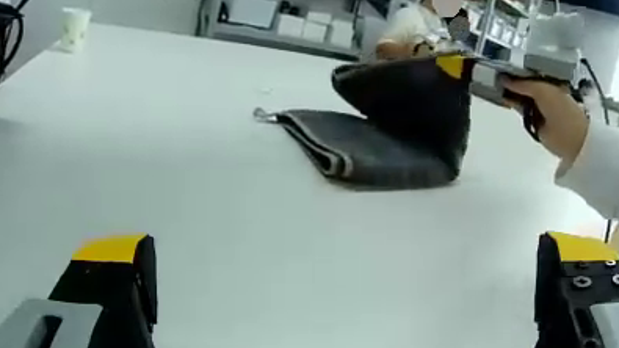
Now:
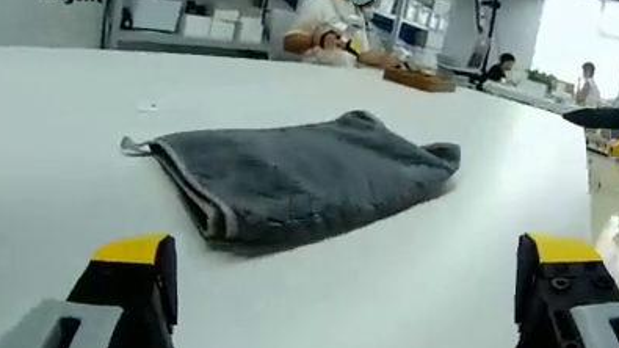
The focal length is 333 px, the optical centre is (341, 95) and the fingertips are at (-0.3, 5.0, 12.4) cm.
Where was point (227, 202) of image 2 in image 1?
[346, 152]
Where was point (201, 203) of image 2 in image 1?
[325, 152]
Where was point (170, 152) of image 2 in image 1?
[296, 121]
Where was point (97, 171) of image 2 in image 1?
[229, 134]
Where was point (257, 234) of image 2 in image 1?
[367, 176]
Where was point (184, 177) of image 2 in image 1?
[309, 138]
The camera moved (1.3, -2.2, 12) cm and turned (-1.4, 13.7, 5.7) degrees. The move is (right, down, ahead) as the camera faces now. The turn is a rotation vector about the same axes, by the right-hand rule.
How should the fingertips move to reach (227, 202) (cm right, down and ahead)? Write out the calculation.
Same point in image 1: (346, 152)
Lens distortion: too large to triangulate
Depth by eye ≈ 22.5 cm
Right of the camera ≈ -8.4 cm
Down from the camera ≈ 7.8 cm
From the fingertips = (right, down, depth) − fingertips = (-8.4, 7.8, 22.5) − (-0.3, 5.0, 12.4) = (-8.1, 2.8, 10.1) cm
If I closed now, would that point be between the fingertips? no
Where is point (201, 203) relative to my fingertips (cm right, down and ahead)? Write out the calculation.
Same point in image 1: (325, 152)
Lens distortion: too large to triangulate
Depth by eye ≈ 22.9 cm
Right of the camera ≈ -10.7 cm
Down from the camera ≈ 8.2 cm
From the fingertips = (right, down, depth) − fingertips = (-10.7, 8.2, 22.9) − (-0.3, 5.0, 12.4) = (-10.4, 3.2, 10.5) cm
If I closed now, would that point be between the fingertips? no
